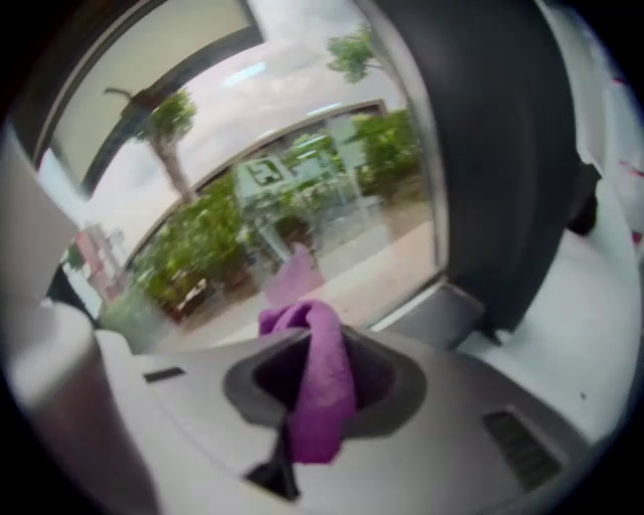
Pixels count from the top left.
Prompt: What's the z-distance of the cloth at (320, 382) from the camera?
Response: 7.5 centimetres.

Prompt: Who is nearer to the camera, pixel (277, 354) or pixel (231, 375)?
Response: Pixel (231, 375).

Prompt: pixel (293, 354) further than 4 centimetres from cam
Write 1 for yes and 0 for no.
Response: 1

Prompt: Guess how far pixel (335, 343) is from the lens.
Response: 9.3 centimetres.

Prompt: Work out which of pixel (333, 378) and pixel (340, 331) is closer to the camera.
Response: Pixel (333, 378).

